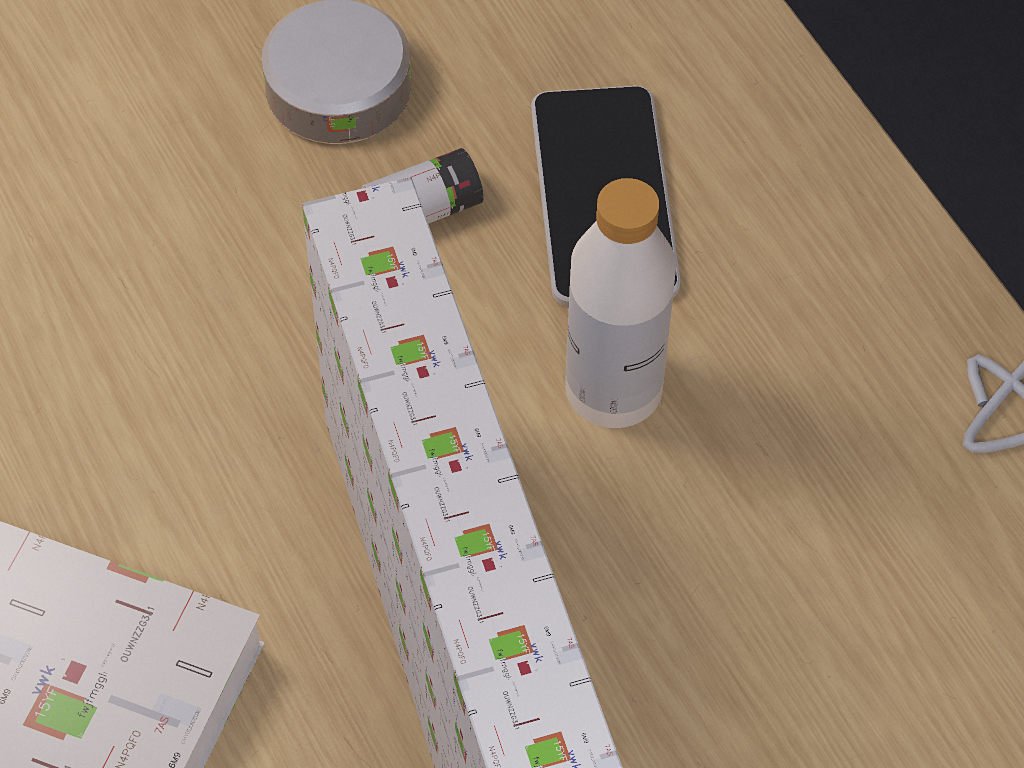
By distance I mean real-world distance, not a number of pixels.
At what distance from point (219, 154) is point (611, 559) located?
341mm

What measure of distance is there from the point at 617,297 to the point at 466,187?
184mm

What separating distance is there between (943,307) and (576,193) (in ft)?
0.702

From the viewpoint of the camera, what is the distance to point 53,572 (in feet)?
4.125

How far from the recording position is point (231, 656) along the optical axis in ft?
4.046

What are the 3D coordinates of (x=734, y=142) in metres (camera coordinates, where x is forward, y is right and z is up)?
(1.443, 0.128, 0.139)

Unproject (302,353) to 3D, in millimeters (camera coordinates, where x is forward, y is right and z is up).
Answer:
(1365, -114, 17)

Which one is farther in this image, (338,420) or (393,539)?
(338,420)

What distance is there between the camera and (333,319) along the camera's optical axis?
1166 millimetres

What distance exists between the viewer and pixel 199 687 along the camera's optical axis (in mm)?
1224

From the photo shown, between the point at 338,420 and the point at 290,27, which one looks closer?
the point at 338,420

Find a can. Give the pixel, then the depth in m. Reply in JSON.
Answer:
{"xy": [337, 71], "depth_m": 1.424}

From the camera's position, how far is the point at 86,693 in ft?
4.010

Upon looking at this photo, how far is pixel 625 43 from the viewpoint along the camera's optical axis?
1.481 meters

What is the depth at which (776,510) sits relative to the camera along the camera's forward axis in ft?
4.316

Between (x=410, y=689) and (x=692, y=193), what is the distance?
13.62 inches

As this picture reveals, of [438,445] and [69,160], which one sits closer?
[438,445]

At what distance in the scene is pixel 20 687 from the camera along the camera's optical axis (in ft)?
4.015
